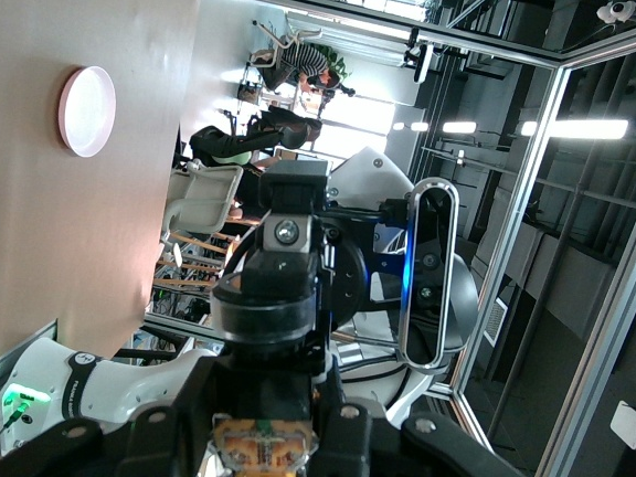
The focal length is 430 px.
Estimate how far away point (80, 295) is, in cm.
104.6
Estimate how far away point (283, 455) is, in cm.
14.0
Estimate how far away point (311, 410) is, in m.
0.14
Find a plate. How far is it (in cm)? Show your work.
Position in the image: (87, 101)
Opposite edges: (87, 67), (87, 156)
Span in pixels = 156 - 67 = 89 px
True span: about 18.3 cm
Distance = focal length * true span / span in pixels = 430 * 18.3 / 89 = 88.4 cm
